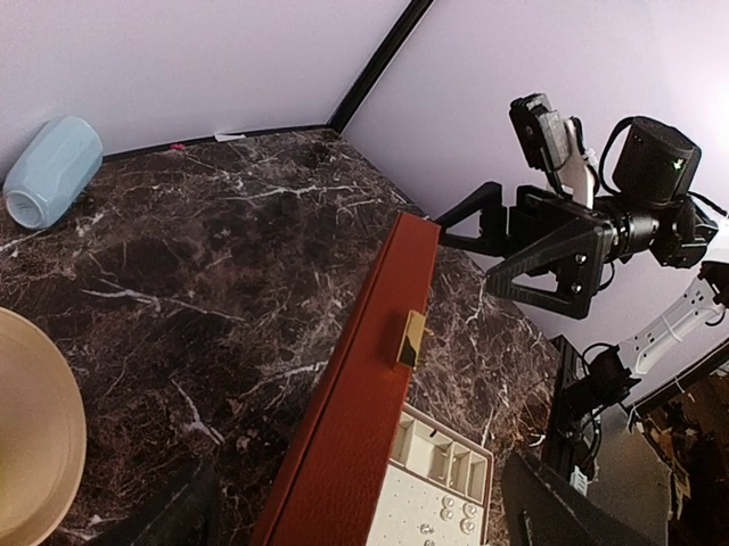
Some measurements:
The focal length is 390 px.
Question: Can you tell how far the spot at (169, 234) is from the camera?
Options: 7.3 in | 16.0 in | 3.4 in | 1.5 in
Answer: 16.0 in

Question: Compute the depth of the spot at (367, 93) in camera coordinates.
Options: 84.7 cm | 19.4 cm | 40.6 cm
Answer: 84.7 cm

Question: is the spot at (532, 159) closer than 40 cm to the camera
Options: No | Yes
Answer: Yes

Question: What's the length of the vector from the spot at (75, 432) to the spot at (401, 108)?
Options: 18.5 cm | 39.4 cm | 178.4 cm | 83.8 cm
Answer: 83.8 cm

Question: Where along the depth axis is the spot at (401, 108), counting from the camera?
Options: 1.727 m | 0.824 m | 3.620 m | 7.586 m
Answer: 0.824 m

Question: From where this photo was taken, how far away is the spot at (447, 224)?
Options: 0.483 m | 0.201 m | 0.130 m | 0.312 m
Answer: 0.312 m

